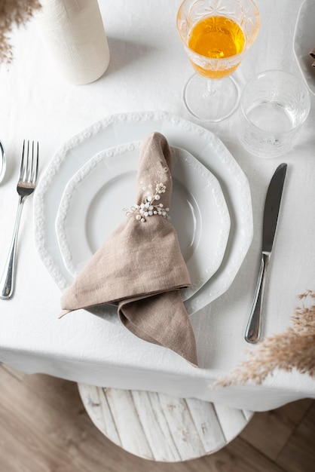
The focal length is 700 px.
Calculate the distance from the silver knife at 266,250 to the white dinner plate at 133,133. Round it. 22 centimetres
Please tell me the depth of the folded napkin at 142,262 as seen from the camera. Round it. 78 centimetres
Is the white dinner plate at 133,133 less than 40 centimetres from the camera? no
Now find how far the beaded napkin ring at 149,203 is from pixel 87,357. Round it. 19 centimetres
